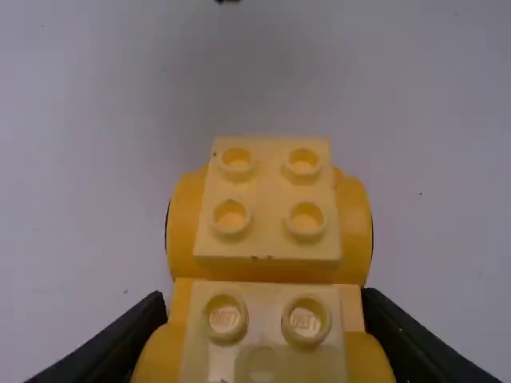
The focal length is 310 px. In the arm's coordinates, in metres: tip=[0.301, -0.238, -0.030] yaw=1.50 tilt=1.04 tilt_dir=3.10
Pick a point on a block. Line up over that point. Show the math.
Block: at (252, 331)
Where the gripper would land: (263, 307)
Gap right in the picture ~ 0.000 m
Gap up in the picture ~ -0.013 m
Picture right, in the arm's axes = (cos(yaw), sin(yaw)) = (cos(1.50), sin(1.50)) = (0.071, 0.997)
Picture up, in the arm's axes = (-sin(yaw), cos(yaw)) = (-0.997, 0.071)
Move = gap right * picture right + gap up * picture up = 0.000 * (0.071, 0.997) + (-0.013) * (-0.997, 0.071) = (0.013, -0.001) m
New position = tip + move = (0.301, -0.238) + (0.013, -0.001) = (0.314, -0.239) m
Length of the move = sqrt(0.013**2 + (-0.001)**2) = 0.013 m
Already lined up (within 0.02 m)? 0.013 < 0.02, so yes
